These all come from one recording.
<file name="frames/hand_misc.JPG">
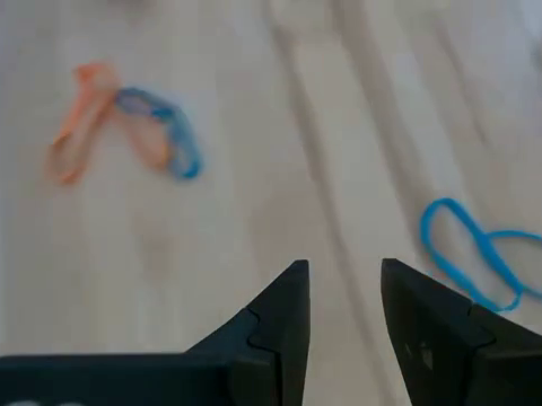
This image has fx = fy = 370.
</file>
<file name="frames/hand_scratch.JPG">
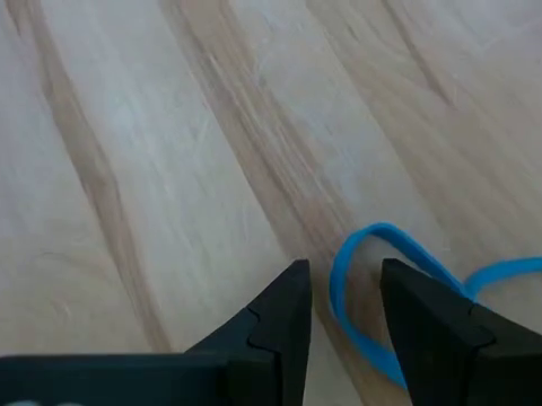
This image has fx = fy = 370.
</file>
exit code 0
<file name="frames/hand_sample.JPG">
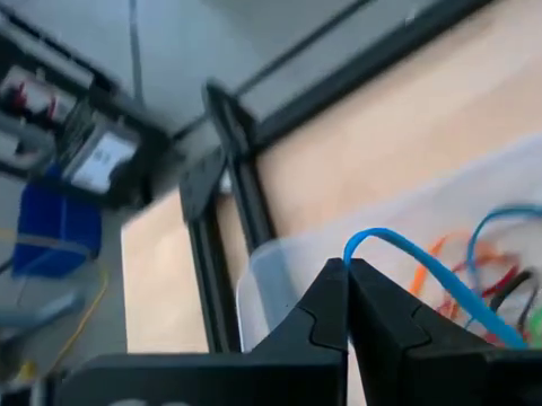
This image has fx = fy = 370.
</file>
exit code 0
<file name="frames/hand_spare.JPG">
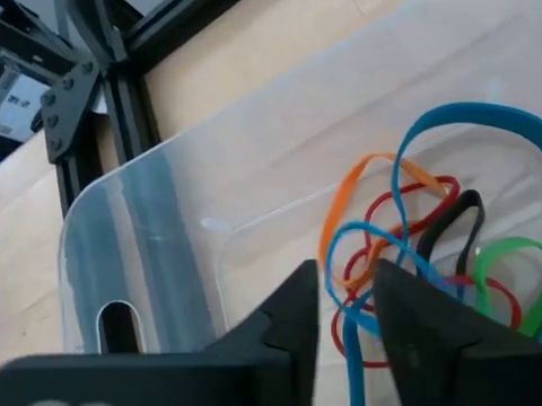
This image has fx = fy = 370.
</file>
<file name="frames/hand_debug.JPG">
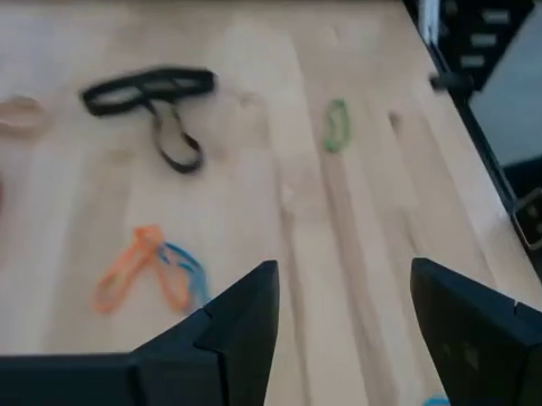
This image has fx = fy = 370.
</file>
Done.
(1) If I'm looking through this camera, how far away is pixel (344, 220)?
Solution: roughly 347 mm
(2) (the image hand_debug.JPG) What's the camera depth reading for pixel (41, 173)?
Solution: roughly 373 mm
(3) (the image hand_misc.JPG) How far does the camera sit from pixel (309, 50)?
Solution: roughly 254 mm
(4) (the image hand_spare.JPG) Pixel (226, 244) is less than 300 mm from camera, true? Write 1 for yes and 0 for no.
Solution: 1
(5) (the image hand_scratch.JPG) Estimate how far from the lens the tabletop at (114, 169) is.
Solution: roughly 111 mm
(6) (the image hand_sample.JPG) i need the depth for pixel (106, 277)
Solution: roughly 1679 mm
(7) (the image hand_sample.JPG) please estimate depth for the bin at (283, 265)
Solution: roughly 296 mm
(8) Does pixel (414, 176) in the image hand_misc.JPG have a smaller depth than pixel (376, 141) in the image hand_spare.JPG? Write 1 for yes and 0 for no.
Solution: 0
